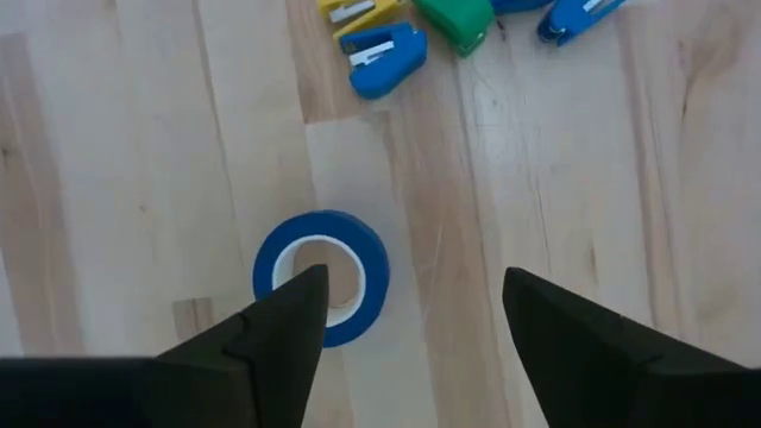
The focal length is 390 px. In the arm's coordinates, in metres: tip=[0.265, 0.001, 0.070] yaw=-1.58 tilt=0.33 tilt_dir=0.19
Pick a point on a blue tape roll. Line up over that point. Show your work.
Blue tape roll: pixel (373, 269)
Going straight down, the gripper lands at: (414, 246)
Gap right in the image ≈ -0.018 m
Gap up in the image ≈ -0.007 m
Image right, in the arm's axes = (cos(yaw), sin(yaw)) = (cos(-1.58), sin(-1.58)) = (-0.009, -1.000)
Image up, in the arm's axes = (-sin(yaw), cos(yaw)) = (1.000, -0.009)
Move = gap right × image right + gap up × image up = -0.018 × (-0.009, -1.000) + (-0.007) × (1.000, -0.009) = (-0.007, 0.018) m
Target = tip + move = (0.265, 0.001) + (-0.007, 0.018) = (0.258, 0.019) m
Length of the move = √((-0.007)² + 0.018²) = 0.019 m
Lined up to begin with (within 0.02 m)? 0.019 < 0.02, so yes
